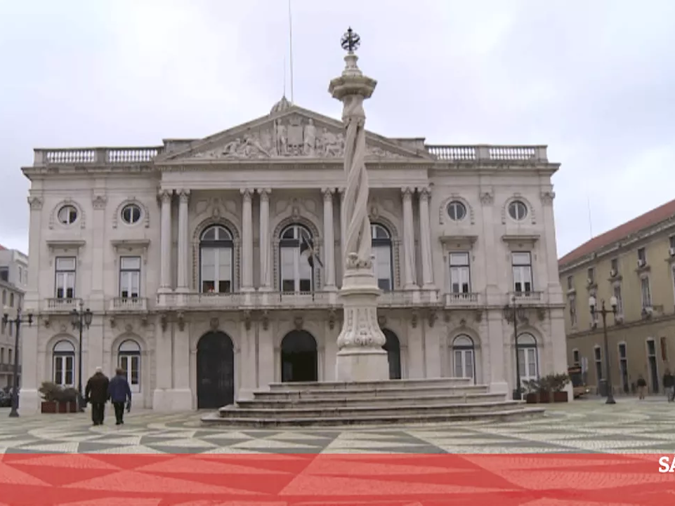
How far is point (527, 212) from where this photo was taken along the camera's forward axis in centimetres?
4200

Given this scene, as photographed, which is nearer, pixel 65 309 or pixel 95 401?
pixel 95 401

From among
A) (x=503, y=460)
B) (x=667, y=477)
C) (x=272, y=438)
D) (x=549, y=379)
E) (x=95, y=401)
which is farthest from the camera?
(x=549, y=379)

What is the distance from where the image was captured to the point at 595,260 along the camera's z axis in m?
54.4

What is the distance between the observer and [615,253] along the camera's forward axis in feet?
169

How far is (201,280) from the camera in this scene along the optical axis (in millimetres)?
39840

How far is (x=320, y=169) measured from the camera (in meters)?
39.7

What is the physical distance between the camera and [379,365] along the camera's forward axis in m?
21.6

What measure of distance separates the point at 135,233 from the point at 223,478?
31.6 metres

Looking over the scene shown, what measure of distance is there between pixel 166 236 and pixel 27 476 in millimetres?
28969

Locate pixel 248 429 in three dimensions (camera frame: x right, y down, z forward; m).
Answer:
(-2.04, 4.04, 17.76)

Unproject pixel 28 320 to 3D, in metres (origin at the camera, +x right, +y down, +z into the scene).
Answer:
(-14.47, 3.16, 35.78)

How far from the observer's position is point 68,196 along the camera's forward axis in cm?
3975

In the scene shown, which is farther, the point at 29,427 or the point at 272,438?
the point at 29,427

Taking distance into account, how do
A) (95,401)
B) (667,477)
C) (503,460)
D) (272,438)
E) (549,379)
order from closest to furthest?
1. (667,477)
2. (503,460)
3. (272,438)
4. (95,401)
5. (549,379)

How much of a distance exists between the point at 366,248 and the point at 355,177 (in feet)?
6.79

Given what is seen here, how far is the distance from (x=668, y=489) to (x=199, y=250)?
109ft

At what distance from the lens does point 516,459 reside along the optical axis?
36.4ft

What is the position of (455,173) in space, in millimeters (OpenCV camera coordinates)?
(6268, -4230, 41890)

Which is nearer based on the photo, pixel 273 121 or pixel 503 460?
pixel 503 460

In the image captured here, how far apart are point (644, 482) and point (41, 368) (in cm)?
3452

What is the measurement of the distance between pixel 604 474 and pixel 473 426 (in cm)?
794

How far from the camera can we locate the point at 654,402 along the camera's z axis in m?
34.2
